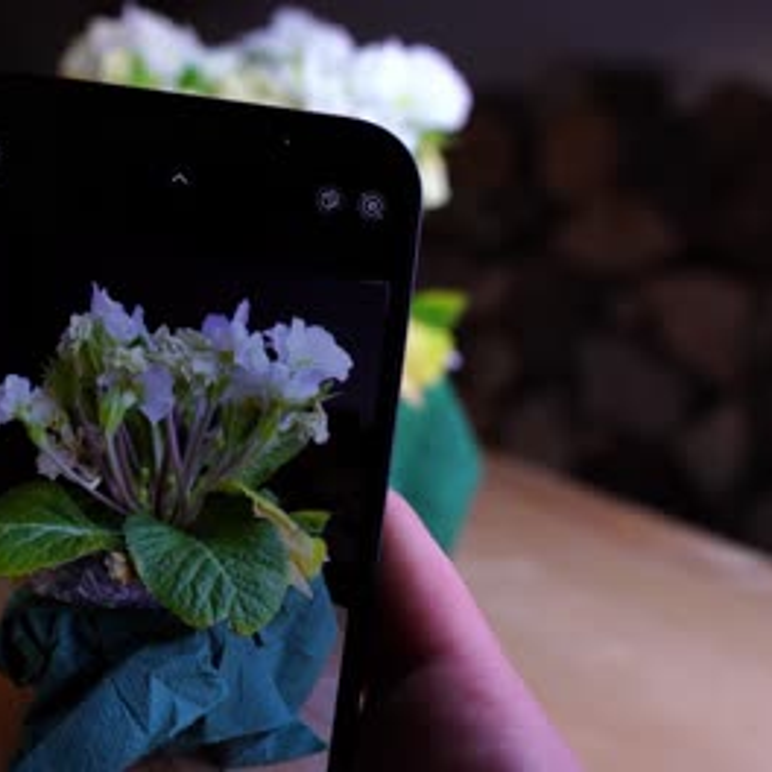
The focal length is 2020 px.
Please report the distance between the lens and the teal fabric wrap at pixel <437, 463>.
[A] 67.4 centimetres
[B] 98.1 centimetres
[C] 207.3 centimetres
[D] 142.6 centimetres
[B] 98.1 centimetres
